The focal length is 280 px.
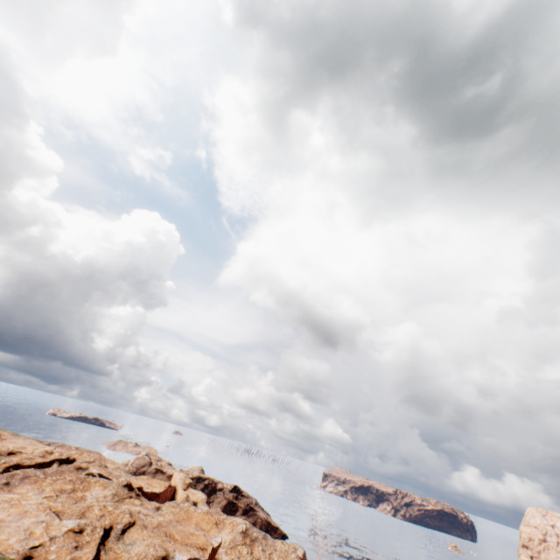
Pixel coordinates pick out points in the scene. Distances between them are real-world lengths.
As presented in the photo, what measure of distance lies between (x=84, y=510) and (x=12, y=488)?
14.0 meters

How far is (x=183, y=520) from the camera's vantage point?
4628 cm

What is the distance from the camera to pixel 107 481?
183 feet

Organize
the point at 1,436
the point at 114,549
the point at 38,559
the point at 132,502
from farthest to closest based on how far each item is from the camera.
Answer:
the point at 1,436 > the point at 132,502 > the point at 114,549 > the point at 38,559

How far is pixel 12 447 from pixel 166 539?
51.5 metres

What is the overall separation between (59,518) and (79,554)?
8891 mm

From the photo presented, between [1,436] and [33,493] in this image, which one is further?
[1,436]

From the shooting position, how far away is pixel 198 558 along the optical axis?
117 feet

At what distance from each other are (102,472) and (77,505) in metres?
18.8

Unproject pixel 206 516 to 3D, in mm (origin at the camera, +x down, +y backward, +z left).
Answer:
(41737, -49375, 13038)

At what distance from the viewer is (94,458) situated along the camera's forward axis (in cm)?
7019

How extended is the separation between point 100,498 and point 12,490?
1328 cm

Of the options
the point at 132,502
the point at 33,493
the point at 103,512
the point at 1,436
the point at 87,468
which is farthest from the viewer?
the point at 1,436

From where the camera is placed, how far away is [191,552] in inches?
1426

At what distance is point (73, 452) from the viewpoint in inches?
2741

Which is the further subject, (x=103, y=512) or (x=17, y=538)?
(x=103, y=512)

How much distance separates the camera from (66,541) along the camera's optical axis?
104ft

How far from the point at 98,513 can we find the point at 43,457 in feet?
125

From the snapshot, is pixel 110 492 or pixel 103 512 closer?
pixel 103 512

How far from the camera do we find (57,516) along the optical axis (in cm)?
3666

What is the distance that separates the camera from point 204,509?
218 feet

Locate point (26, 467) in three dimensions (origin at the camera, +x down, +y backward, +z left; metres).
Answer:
(37.91, -56.56, 51.17)

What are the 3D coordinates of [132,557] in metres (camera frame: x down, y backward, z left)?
(32.84, -33.09, 17.43)
